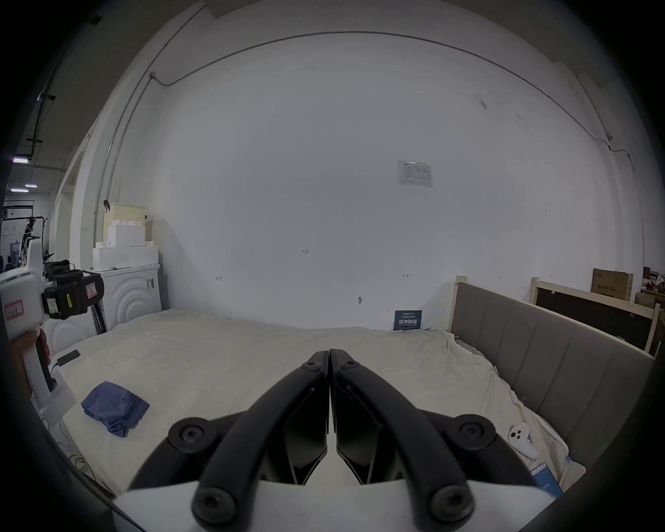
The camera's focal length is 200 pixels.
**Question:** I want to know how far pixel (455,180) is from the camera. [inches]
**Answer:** 38.8 in from the camera.

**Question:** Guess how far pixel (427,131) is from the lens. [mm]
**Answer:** About 978 mm.

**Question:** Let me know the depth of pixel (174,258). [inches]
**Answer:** That's 49.8 in.

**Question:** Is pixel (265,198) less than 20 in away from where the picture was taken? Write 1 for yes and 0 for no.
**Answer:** 0

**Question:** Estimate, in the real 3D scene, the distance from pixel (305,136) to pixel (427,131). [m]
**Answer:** The distance is about 0.791 m.

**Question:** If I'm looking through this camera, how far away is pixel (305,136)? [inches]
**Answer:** The depth is 42.3 in.

